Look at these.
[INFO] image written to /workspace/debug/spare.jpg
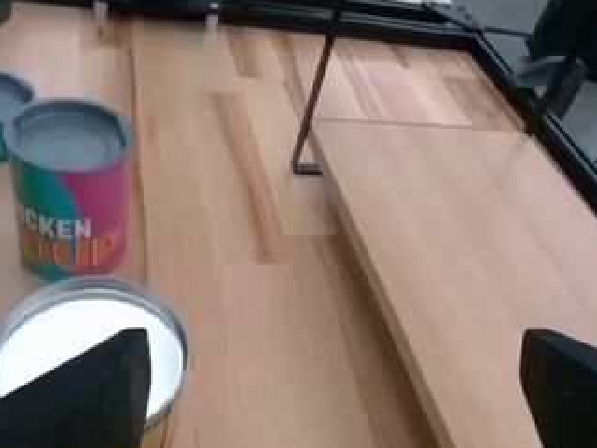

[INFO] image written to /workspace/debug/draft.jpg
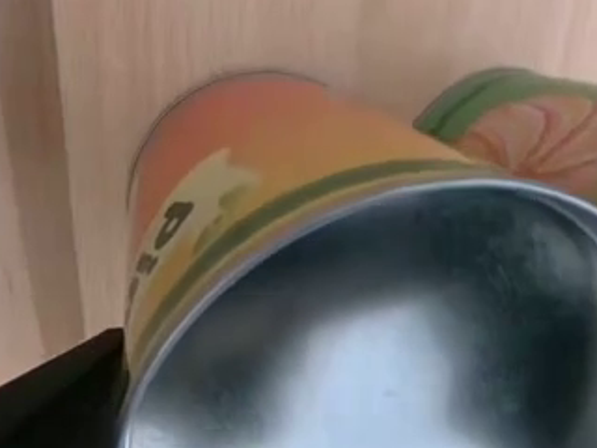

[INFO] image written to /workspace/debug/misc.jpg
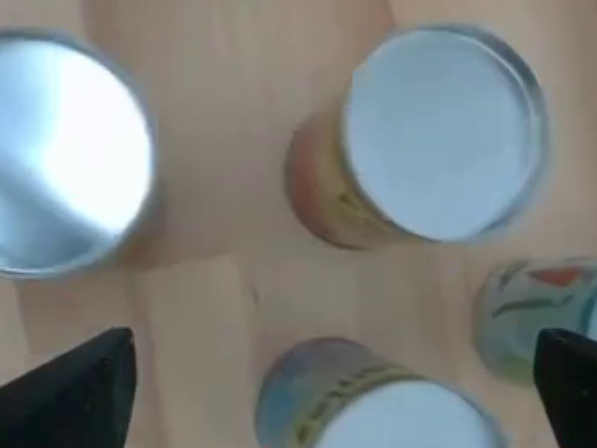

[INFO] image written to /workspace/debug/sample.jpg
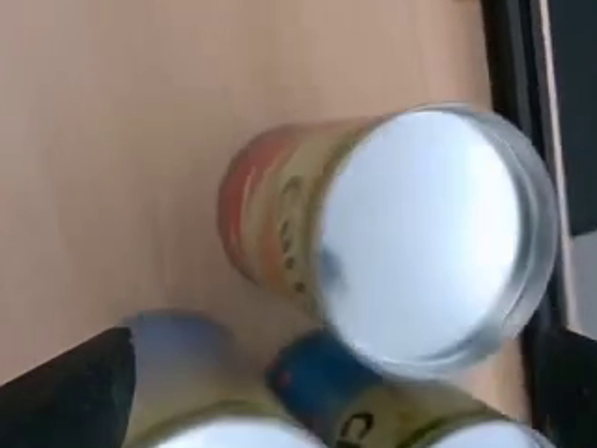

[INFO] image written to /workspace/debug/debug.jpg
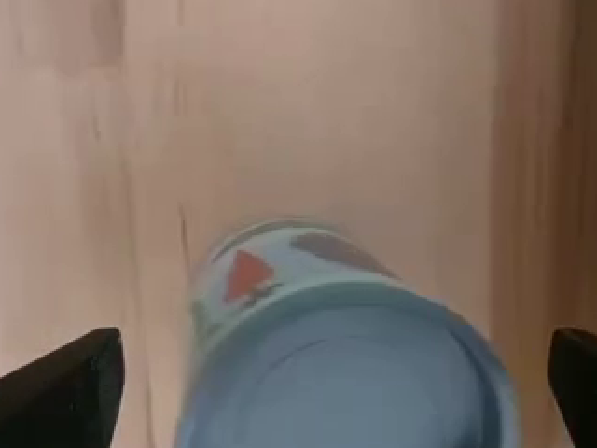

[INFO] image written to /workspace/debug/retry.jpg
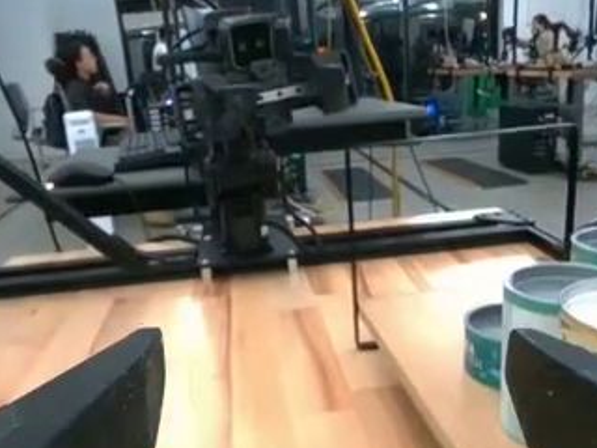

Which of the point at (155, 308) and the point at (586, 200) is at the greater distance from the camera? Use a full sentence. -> From the camera's viewpoint, the farther of the point at (155, 308) and the point at (586, 200) is the point at (586, 200).
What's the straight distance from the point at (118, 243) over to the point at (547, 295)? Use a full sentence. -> The Euclidean distance from the point at (118, 243) to the point at (547, 295) measures 22.0 in.
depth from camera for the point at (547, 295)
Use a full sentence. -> From the viewpoint of this photo, the point at (547, 295) is 12.4 in away.
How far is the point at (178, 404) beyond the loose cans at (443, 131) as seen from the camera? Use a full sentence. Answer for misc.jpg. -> How much farther the point at (178, 404) is than the loose cans at (443, 131) from the camera: 2.8 in.
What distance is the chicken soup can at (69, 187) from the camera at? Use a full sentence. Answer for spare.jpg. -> The chicken soup can at (69, 187) lies at roughly 12.0 in from the camera.
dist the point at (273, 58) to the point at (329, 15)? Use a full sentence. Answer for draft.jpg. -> A straight line from the point at (273, 58) to the point at (329, 15) would be 0.7 in long.
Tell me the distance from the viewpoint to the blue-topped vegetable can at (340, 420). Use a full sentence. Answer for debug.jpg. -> The blue-topped vegetable can at (340, 420) has a depth from the camera of 4.2 in.
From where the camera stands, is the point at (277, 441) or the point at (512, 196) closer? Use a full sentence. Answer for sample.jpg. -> The nearer to the camera, of the point at (277, 441) and the point at (512, 196), is the point at (277, 441).
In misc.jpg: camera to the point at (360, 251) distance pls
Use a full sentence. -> The distance between the lens and the point at (360, 251) is 10.8 in.
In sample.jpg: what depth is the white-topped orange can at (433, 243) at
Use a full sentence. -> By my estimate, the white-topped orange can at (433, 243) is 5.8 in from the camera.
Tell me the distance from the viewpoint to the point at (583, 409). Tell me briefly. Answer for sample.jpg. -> The point at (583, 409) is at a depth of 3.6 in.
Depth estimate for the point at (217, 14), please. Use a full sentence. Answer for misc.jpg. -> The point at (217, 14) has a depth from the camera of 10.5 in.
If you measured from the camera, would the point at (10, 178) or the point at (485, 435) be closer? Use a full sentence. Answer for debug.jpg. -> For the point at (10, 178) versus the point at (485, 435), closer to the camera is the point at (485, 435).
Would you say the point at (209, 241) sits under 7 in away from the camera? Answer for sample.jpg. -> No
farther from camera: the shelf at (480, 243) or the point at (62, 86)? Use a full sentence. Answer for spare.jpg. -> Checking the shelf at (480, 243) against the point at (62, 86), the farther from the camera turns out to be the point at (62, 86).
